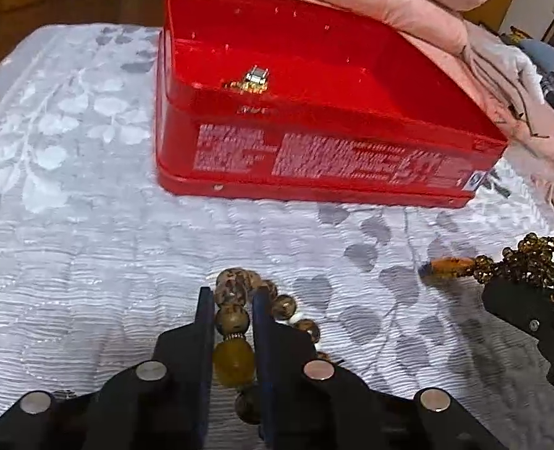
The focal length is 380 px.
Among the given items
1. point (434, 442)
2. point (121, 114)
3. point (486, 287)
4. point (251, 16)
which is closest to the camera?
point (434, 442)

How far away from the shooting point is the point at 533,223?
1.037 ft

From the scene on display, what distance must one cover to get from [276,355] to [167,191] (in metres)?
0.142

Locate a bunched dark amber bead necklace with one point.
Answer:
[530,258]

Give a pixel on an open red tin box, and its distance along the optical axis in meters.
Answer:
(326, 157), 0.209 meters

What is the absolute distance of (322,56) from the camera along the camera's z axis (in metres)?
0.396

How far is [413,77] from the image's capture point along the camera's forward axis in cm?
35.2

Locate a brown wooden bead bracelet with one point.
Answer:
[233, 323]

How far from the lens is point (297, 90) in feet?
1.109

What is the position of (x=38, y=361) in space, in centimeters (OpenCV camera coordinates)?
(-9.3, 5.7, 12.3)

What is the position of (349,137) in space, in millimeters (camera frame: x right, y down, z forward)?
(40, -47, 202)

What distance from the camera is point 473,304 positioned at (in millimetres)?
220

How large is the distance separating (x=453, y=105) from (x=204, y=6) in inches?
9.99

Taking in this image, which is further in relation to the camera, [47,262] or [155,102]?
[155,102]

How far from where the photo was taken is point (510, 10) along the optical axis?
2.578 metres

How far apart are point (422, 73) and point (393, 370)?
0.946 feet

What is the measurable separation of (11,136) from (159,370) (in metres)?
0.203

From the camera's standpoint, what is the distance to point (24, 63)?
9.87 inches

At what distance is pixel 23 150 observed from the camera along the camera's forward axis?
0.189 m

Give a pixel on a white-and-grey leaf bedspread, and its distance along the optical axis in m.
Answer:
(36, 175), 0.181 m

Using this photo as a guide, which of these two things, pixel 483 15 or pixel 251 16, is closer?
pixel 251 16
